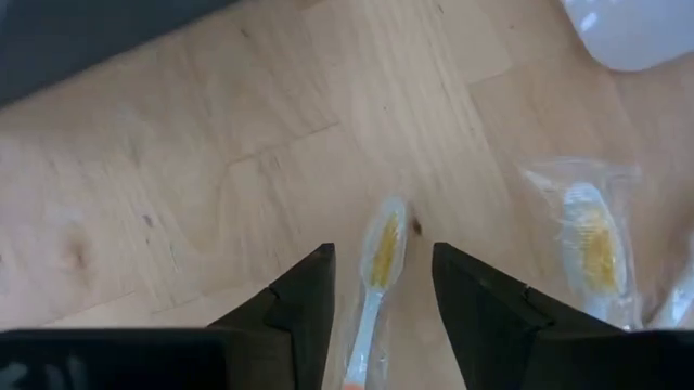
Prompt: Relative move from jaws to the wrapped yellow-bristled toothbrush at (369,309)?
Response: 3 mm to the left, then 24 mm down, then 4 mm forward

